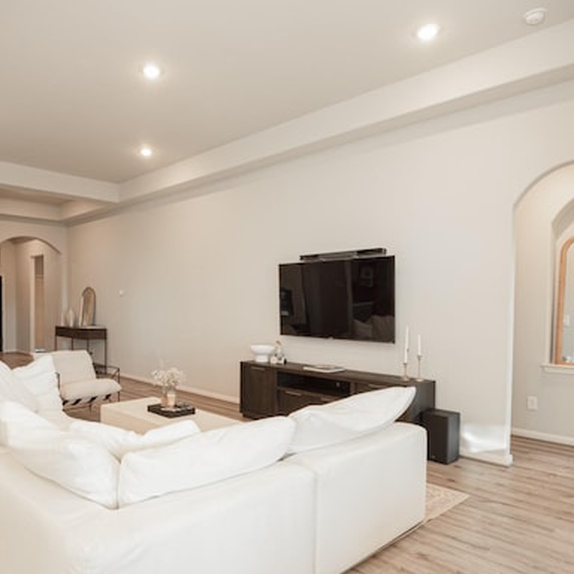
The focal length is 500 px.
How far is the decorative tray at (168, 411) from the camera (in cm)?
411.7
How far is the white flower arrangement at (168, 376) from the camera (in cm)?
421.5
